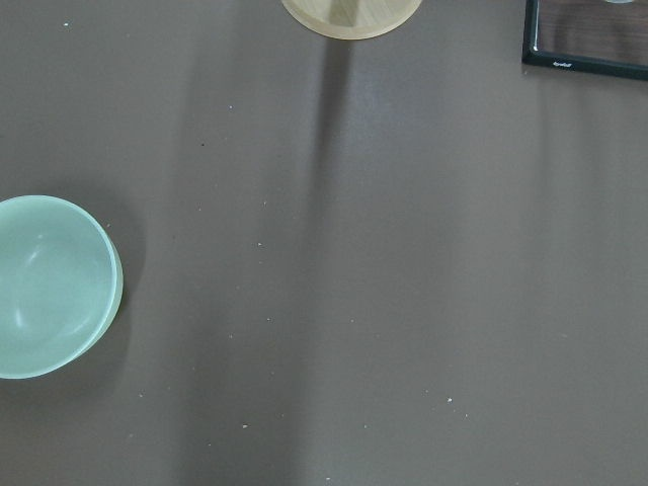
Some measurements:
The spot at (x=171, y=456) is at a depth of fifteen inches.
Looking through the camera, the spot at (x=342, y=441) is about fifteen inches away.
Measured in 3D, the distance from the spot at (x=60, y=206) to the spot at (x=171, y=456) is eight inches.
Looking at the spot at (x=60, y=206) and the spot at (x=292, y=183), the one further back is the spot at (x=292, y=183).
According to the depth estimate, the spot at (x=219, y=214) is sixteen inches from the camera.
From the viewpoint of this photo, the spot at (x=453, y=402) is fifteen inches away.
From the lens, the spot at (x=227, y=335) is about fifteen inches away.
